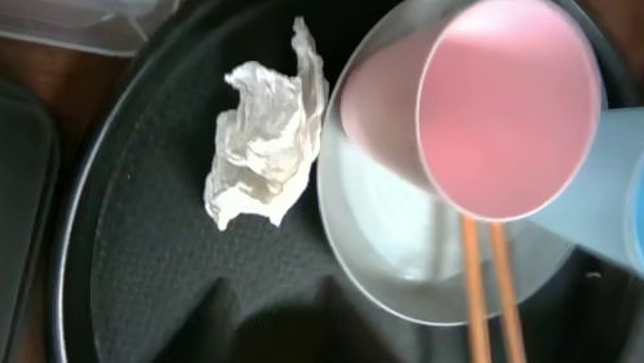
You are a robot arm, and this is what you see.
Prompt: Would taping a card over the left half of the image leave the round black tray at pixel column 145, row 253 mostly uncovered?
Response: No

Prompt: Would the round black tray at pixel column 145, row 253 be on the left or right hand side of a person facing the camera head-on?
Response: Right

